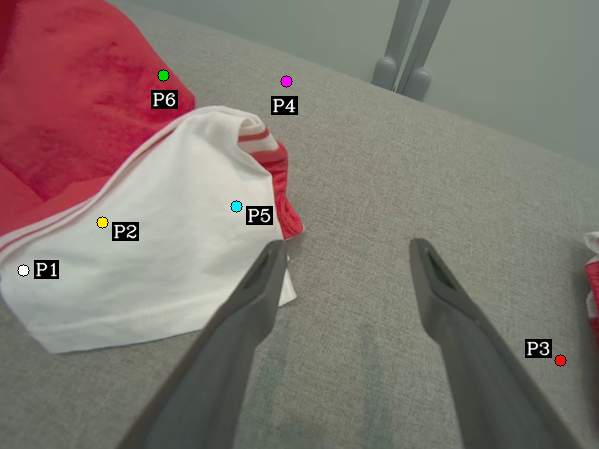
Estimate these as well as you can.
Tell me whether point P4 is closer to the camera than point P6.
No

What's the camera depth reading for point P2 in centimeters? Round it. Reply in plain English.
It's 15 cm away.

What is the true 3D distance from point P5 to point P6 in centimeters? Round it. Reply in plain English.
Roughly 12 cm.

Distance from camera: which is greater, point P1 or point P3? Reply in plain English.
Point P3 is deeper.

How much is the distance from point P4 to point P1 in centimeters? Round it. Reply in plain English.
Looks like 24 cm.

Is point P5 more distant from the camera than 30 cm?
No

